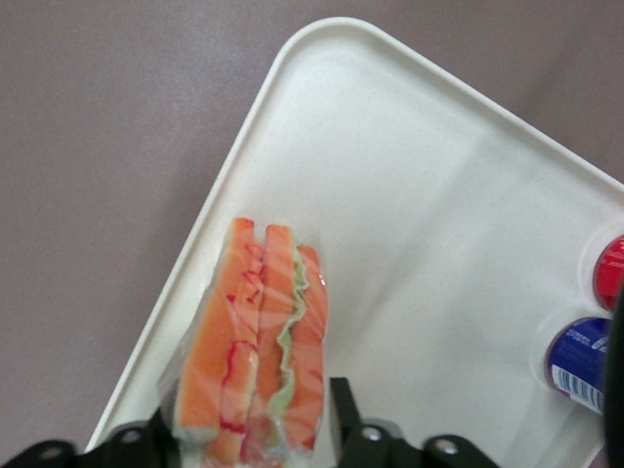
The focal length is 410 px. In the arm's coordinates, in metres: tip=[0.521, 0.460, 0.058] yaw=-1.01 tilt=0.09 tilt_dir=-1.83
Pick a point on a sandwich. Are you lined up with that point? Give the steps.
Sandwich: at (260, 350)
Spot straight below the gripper: (264, 393)
Gap right in the picture ≈ -0.001 m
Gap up in the picture ≈ 0.025 m
Picture right, in the arm's axes = (cos(yaw), sin(yaw)) = (cos(-1.01), sin(-1.01)) = (0.532, -0.847)
Picture up, in the arm's axes = (-sin(yaw), cos(yaw)) = (0.847, 0.532)
Move = gap right · picture right + gap up · picture up = -0.001 · (0.532, -0.847) + 0.025 · (0.847, 0.532) = (0.021, 0.014) m
New position = tip + move = (0.521, 0.460) + (0.021, 0.014) = (0.542, 0.474) m
Length of the move = √(0.021² + 0.014²) = 0.025 m
Lined up (within 0.02 m)? 0.025 ≥ 0.02, so no
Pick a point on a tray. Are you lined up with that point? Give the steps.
Tray: at (444, 210)
Spot straight below the gripper: (264, 393)
Gap right in the picture ≈ 0.095 m
Gap up in the picture ≈ 0.062 m
Picture right, in the arm's axes = (cos(yaw), sin(yaw)) = (cos(-1.01), sin(-1.01)) = (0.532, -0.847)
Picture up, in the arm's axes = (-sin(yaw), cos(yaw)) = (0.847, 0.532)
Move = gap right · picture right + gap up · picture up = 0.095 · (0.532, -0.847) + 0.062 · (0.847, 0.532) = (0.103, -0.047) m
New position = tip + move = (0.521, 0.460) + (0.103, -0.047) = (0.624, 0.413) m
Length of the move = √(0.103² + (-0.047)²) = 0.113 m
Lined up (within 0.02 m)? 0.113 ≥ 0.02, so no
